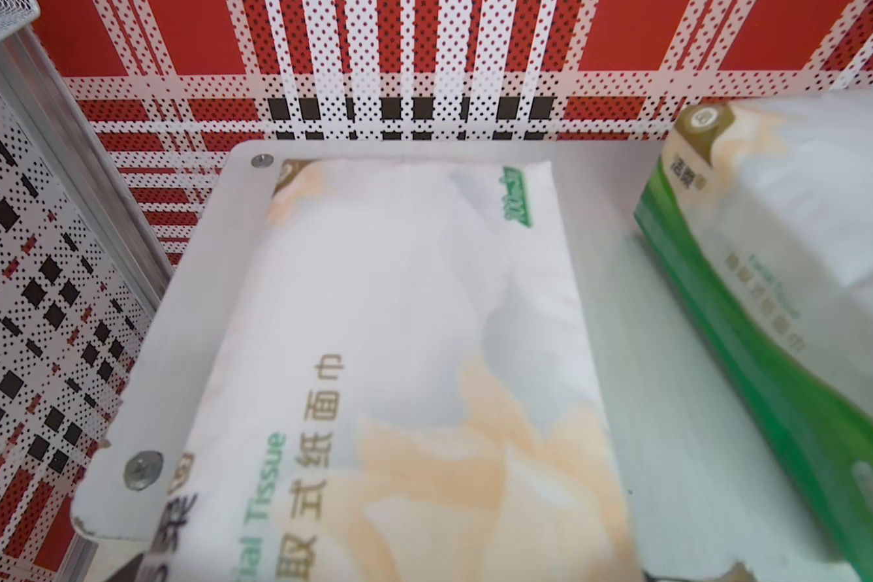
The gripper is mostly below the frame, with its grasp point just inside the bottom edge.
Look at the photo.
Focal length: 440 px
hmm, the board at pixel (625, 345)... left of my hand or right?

right

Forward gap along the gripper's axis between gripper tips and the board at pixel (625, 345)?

0.078 metres

